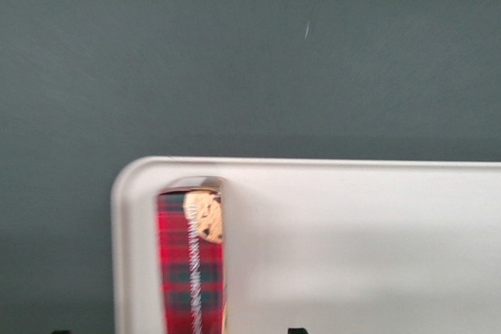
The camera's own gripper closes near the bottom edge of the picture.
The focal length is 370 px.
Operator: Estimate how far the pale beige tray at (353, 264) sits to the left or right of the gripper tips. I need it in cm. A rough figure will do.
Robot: Estimate: 13 cm right.
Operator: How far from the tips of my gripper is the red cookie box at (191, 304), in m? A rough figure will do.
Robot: The red cookie box at (191, 304) is 0.04 m away.
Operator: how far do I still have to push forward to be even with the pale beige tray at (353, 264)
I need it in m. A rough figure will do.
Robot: The pale beige tray at (353, 264): 0.12 m.
